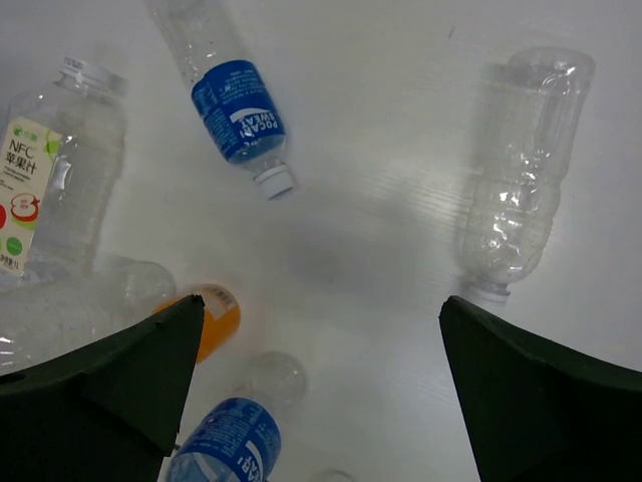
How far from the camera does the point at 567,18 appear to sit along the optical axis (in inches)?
12.85

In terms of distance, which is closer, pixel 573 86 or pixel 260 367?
pixel 573 86

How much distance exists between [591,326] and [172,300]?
1.286 ft

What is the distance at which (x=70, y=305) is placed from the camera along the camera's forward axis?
29.3 cm

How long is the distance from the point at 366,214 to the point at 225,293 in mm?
162

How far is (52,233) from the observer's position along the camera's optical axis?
0.436 metres

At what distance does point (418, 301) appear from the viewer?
0.374 m

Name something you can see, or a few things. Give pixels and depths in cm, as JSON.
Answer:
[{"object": "blue-labelled bottle", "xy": [231, 442], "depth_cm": 26.2}, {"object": "orange bottle", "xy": [217, 316], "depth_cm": 36.0}]

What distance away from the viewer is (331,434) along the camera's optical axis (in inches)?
15.93

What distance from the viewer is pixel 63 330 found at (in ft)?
0.917

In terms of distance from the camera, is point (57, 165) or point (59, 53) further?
point (59, 53)

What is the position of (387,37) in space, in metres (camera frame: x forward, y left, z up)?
(0.352, -0.053, 0.187)

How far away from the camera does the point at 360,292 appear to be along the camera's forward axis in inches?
15.07

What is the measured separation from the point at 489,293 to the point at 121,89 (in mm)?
404

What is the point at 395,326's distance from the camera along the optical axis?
0.381m

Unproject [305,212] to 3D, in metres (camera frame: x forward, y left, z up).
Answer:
(0.383, 0.022, 0.032)

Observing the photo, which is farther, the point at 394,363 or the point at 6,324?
the point at 394,363

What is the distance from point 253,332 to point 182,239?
0.122m
